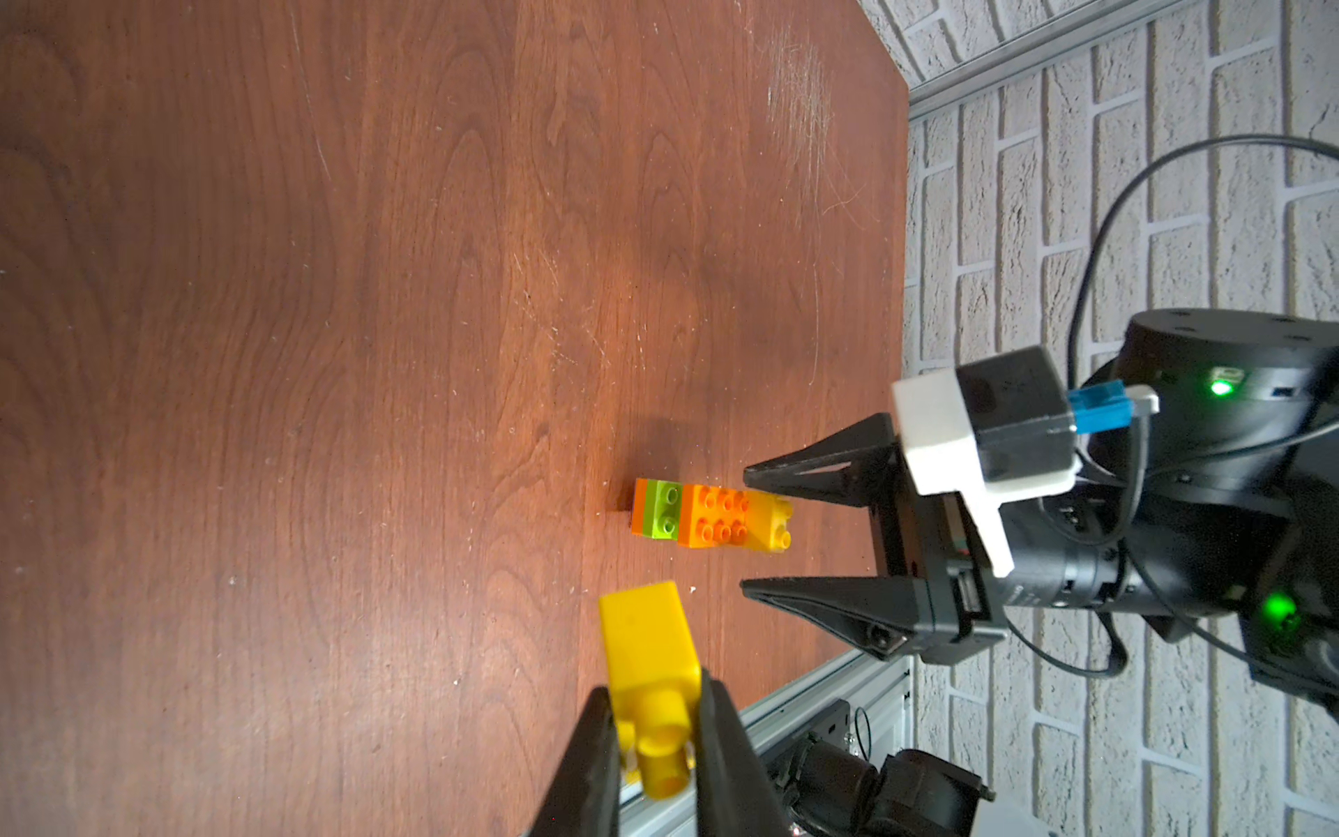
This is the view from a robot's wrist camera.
How wide must the gripper open to fit around the yellow lego brick at (644, 623), in mm? Use a full sentence.
Answer:
In reality, the yellow lego brick at (644, 623) is 14 mm wide.
